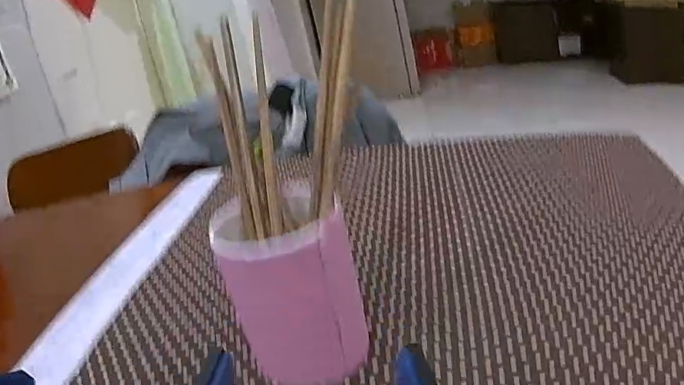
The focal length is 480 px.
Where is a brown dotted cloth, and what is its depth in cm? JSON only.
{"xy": [562, 281], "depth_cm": 29.8}
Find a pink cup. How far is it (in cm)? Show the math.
Pixel: (294, 288)
Opposite edges: (233, 304), (356, 276)
Apparent size = √((356 − 233)² + (304 − 276)²) = 126 px
Real size ≈ 6.9 cm
Depth = focal length × real size / apparent size = 480 × 6.9 / 126 = 26.3 cm
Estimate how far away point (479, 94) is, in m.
3.239
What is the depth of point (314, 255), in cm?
23.3
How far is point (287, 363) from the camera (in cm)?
26.8
